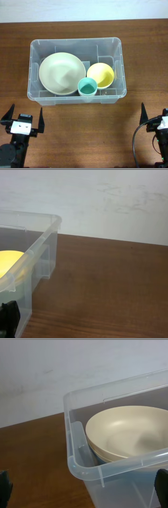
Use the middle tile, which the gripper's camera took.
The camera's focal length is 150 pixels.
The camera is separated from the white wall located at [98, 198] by 55.2 centimetres.
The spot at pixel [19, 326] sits 25.6 centimetres from the camera.
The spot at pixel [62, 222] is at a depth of 61.5 centimetres.
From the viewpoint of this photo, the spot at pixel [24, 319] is 27.1 centimetres away.
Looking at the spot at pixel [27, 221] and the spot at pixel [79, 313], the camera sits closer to the spot at pixel [79, 313].
